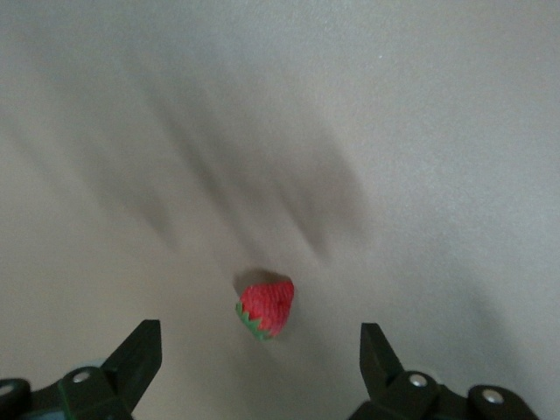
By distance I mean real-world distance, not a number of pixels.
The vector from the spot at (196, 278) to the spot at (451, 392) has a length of 16 centimetres.
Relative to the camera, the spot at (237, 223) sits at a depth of 20 centimetres.
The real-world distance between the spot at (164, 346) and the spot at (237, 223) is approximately 11 centimetres.
